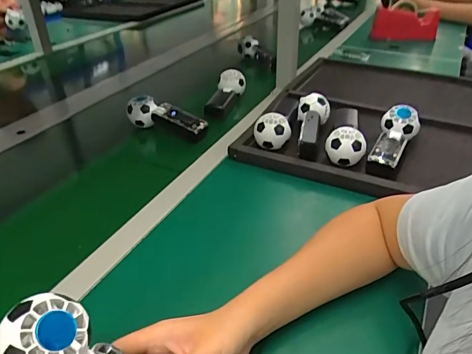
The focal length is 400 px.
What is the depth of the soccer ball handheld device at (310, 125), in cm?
71.0
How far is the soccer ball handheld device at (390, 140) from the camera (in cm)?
67.5
